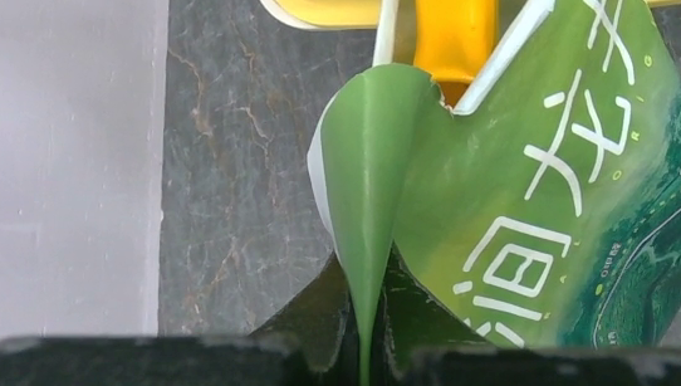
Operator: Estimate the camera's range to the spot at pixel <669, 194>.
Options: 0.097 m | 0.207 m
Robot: 0.207 m
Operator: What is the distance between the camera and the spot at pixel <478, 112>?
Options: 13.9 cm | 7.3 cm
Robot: 13.9 cm
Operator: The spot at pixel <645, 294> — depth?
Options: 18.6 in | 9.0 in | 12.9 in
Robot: 9.0 in
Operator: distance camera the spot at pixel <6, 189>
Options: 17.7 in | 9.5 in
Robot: 17.7 in
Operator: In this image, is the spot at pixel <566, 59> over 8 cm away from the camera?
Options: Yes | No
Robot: Yes
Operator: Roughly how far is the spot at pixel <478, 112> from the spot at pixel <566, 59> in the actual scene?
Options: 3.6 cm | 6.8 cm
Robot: 3.6 cm
